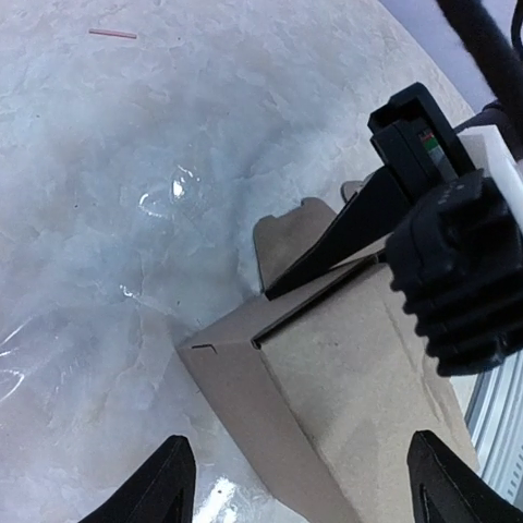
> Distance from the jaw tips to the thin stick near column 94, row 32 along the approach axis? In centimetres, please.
19.8 centimetres
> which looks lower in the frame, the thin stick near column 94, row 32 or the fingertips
the fingertips
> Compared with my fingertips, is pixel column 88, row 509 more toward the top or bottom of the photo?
bottom
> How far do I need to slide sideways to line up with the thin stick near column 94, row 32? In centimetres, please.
left by 14.1 centimetres
